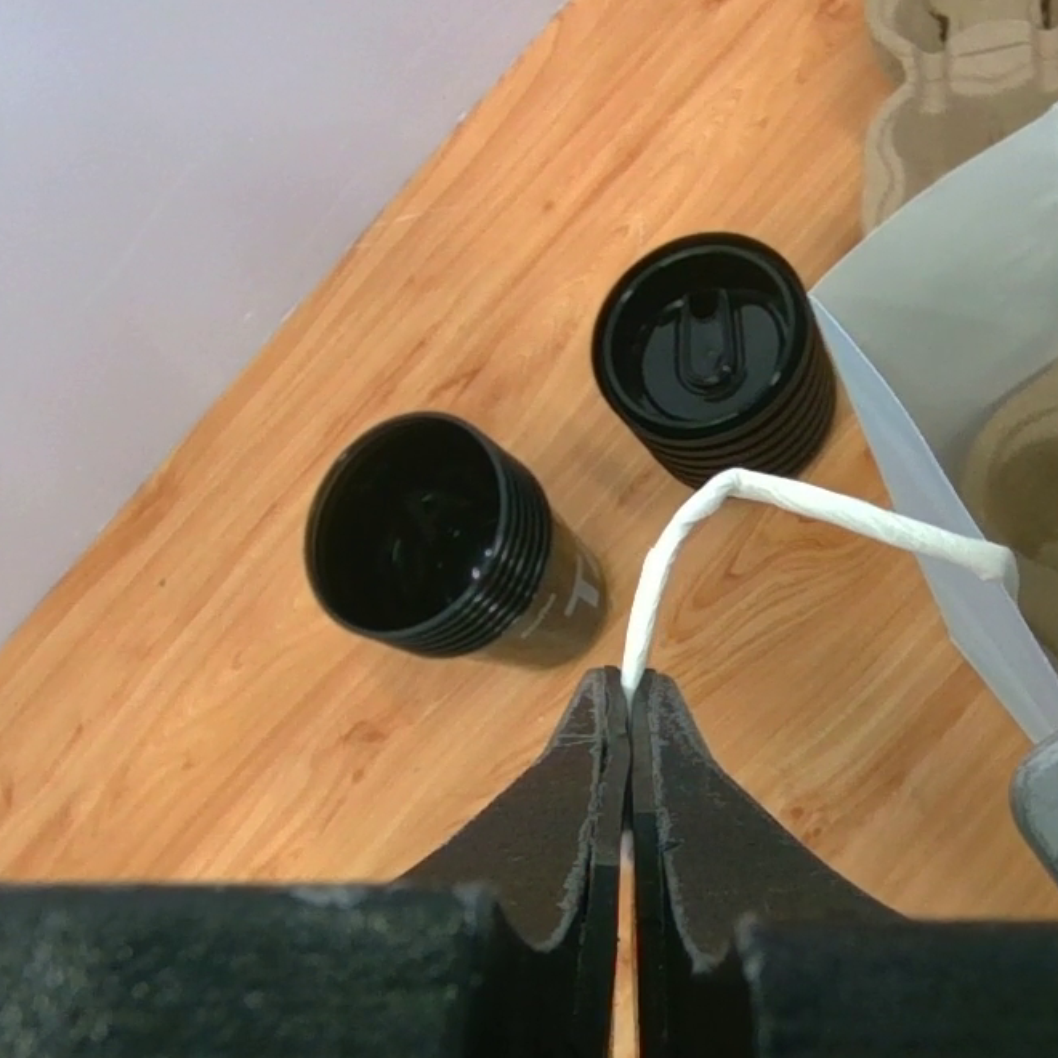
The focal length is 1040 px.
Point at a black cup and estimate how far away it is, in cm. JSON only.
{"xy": [396, 510], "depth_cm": 42.4}
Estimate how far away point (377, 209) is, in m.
0.623
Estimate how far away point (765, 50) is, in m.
0.553
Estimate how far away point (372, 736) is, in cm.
52.1
